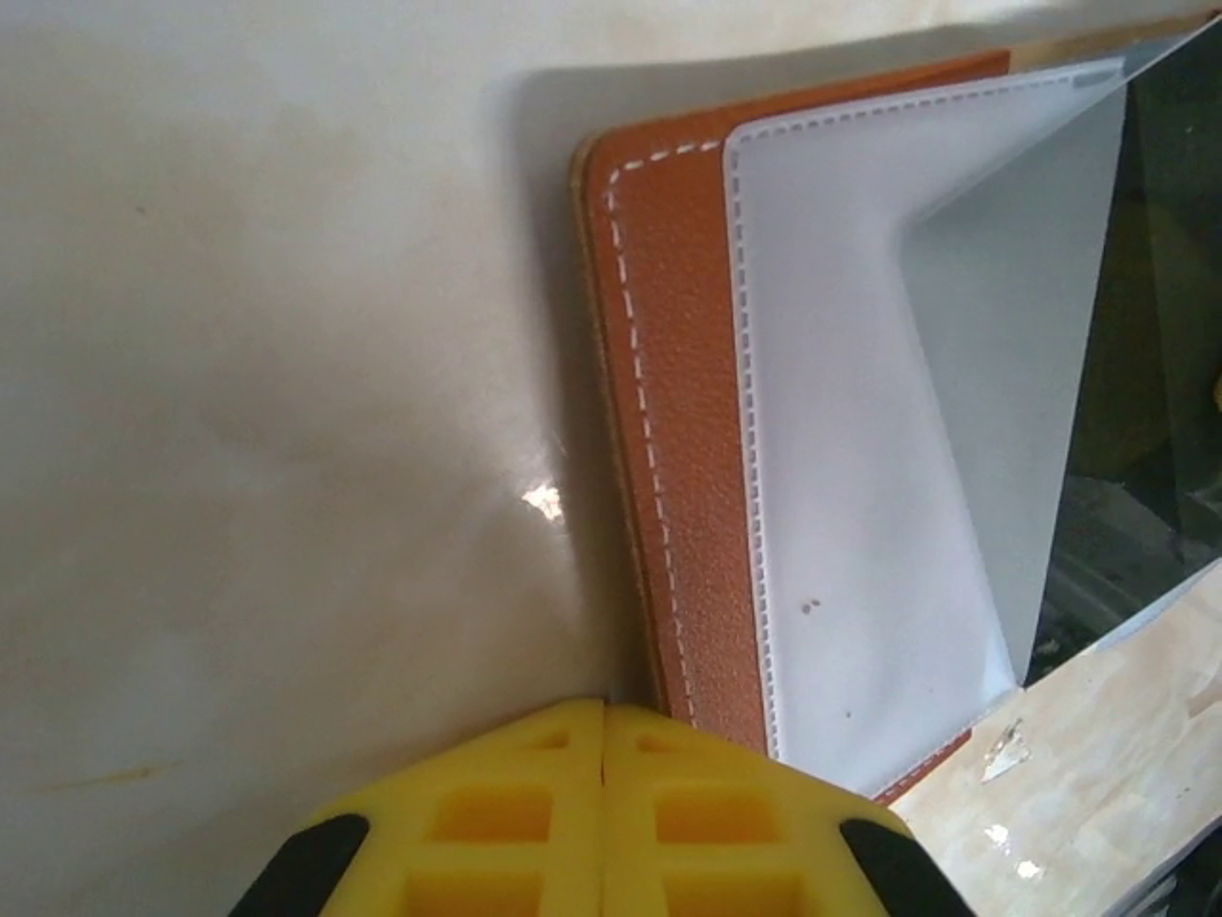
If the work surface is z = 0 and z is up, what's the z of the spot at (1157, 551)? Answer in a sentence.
Its height is 0.000 metres.

